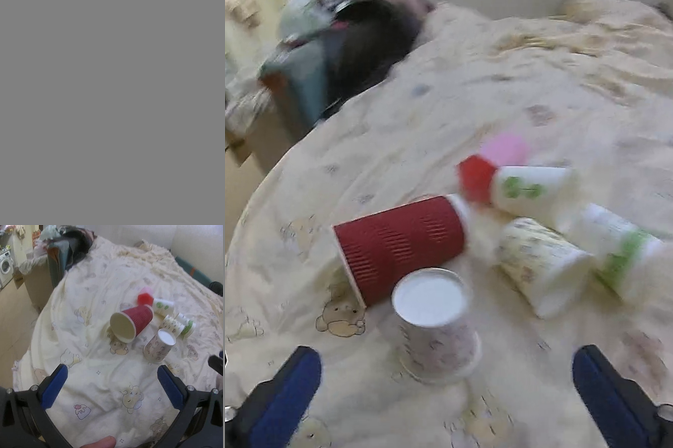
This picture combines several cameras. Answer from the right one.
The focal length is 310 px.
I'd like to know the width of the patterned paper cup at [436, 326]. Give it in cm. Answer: Approximately 4.8 cm.
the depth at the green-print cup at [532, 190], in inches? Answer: 11.8 in from the camera.
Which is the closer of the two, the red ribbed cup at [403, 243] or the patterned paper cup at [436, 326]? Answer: The nearer one is the patterned paper cup.
